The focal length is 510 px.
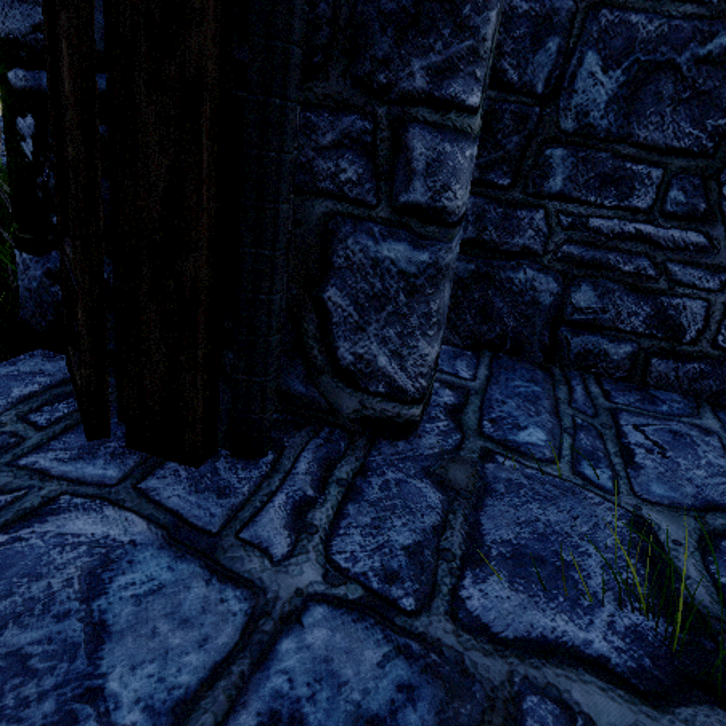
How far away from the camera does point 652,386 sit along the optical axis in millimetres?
3681

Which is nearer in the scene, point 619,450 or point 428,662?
point 428,662

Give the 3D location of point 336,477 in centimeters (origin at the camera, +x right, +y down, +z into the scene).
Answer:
(-10, 50, 235)

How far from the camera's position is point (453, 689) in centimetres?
153

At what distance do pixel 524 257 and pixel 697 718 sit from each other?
280cm

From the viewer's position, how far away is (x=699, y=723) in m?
1.49

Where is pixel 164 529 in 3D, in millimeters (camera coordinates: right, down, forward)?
(-702, 589, 1982)

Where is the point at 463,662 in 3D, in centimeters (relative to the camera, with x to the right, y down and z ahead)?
(31, 89, 161)

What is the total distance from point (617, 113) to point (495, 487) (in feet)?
8.36

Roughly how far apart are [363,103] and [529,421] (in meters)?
1.97

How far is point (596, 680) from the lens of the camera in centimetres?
159

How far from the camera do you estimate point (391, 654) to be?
1612mm

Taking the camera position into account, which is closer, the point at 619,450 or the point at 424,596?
the point at 424,596

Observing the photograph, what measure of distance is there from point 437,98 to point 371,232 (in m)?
0.62

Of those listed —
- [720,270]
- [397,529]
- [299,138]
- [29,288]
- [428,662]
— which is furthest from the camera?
[720,270]

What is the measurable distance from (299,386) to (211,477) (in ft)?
2.11

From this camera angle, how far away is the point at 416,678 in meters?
1.55

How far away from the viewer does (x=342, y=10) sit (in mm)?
1980

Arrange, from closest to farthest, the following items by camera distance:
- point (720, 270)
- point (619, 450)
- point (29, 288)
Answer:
1. point (619, 450)
2. point (29, 288)
3. point (720, 270)

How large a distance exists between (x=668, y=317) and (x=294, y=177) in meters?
2.80

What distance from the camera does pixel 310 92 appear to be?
7.02ft

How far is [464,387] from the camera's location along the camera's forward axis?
3.33 metres

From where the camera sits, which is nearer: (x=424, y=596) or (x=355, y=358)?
(x=424, y=596)
